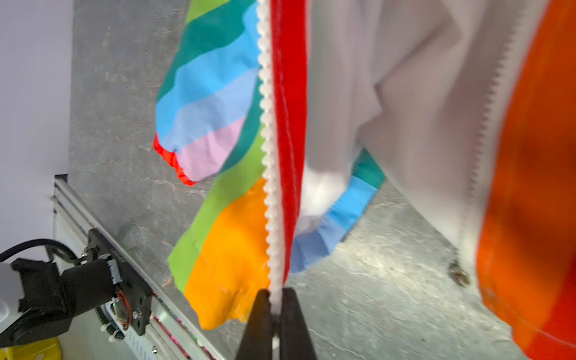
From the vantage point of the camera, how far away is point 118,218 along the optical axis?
0.421 metres

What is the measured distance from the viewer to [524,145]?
11.3 centimetres

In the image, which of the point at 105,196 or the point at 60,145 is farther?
the point at 60,145

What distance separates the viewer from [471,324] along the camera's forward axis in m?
0.169

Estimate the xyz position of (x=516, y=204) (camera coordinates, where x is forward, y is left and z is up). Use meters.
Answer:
(0.118, -0.093, -0.009)

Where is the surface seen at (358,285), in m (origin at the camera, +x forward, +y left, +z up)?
(0.204, -0.049, -0.069)

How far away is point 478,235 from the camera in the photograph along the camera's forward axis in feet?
0.430

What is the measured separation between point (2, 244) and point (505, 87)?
0.824 m

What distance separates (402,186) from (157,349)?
385 mm

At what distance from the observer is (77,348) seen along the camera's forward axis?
0.579 meters

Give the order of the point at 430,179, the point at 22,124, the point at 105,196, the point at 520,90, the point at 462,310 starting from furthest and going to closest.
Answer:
the point at 22,124
the point at 105,196
the point at 462,310
the point at 430,179
the point at 520,90

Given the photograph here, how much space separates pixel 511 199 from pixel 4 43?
0.725 meters

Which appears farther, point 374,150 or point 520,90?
point 374,150

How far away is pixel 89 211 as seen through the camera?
0.488 m

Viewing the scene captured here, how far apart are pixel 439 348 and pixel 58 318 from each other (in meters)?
0.413

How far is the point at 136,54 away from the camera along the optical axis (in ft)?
1.122

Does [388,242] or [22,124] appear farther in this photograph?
[22,124]

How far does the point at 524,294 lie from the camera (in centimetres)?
12.4

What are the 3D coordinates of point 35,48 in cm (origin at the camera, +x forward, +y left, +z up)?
(47.5, 48.7, 23.6)

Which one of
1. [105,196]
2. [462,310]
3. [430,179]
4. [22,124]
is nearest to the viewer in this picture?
[430,179]

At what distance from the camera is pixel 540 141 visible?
10.9 centimetres

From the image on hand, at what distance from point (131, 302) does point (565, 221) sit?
1.518 ft

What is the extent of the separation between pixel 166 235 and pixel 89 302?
6.25 inches
